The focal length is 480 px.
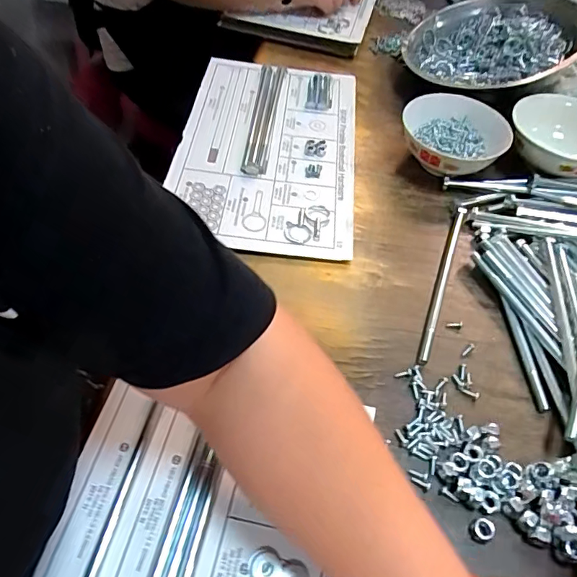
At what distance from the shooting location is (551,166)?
1.902ft

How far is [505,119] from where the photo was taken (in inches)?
23.90

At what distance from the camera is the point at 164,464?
37.8cm

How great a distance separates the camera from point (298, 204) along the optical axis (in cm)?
56.4

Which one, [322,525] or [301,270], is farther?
[301,270]

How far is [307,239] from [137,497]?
30.5 cm

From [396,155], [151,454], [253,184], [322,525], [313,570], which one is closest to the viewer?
[322,525]

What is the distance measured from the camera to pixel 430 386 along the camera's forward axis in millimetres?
435

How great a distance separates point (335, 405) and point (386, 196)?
379mm

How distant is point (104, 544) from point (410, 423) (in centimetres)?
25.8

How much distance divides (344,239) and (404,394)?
18.7cm

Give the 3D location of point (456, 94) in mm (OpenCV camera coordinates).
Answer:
(222, -256, 628)

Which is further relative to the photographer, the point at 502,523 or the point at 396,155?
the point at 396,155

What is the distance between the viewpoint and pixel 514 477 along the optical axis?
14.91 inches

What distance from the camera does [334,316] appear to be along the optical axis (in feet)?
1.55

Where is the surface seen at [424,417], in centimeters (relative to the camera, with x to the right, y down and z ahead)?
(11.8, 11.3, 41.5)

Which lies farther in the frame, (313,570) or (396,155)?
(396,155)

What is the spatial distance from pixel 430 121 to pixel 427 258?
8.19 inches

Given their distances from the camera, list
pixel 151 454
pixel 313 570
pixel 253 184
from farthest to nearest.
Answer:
pixel 253 184, pixel 151 454, pixel 313 570

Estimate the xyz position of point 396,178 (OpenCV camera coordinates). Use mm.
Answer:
(140, -143, 619)

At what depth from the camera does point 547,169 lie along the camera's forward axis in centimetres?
58.7

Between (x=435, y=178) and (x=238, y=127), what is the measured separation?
0.894 feet

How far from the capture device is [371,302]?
1.614 ft
